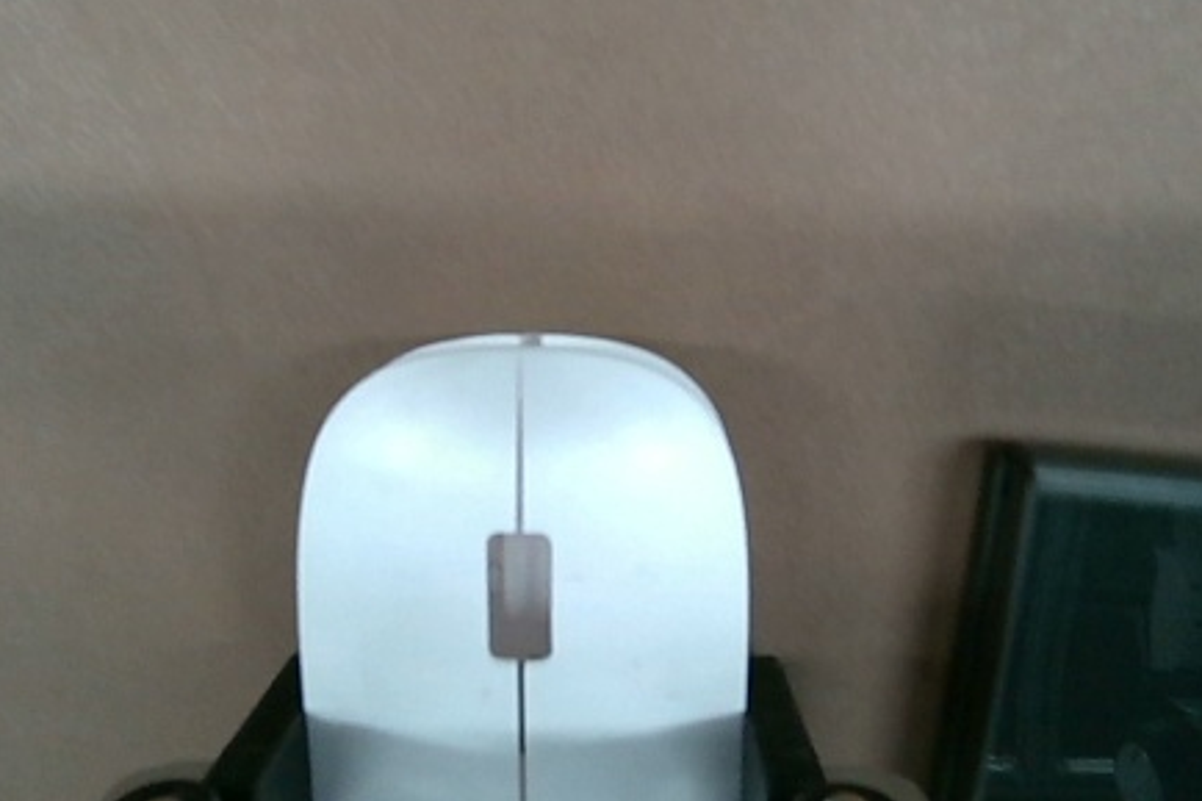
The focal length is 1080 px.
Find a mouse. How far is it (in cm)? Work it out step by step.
Location: (522, 514)
Edges: (303, 666), (746, 666)
Apparent size = 746 - 303 = 443 px
Real size ≈ 5.7 cm
Depth = focal length · real size / apparent size = 1080 · 5.7 / 443 = 13.9 cm
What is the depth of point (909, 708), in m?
0.154
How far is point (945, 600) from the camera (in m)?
0.152
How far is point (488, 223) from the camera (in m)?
0.144
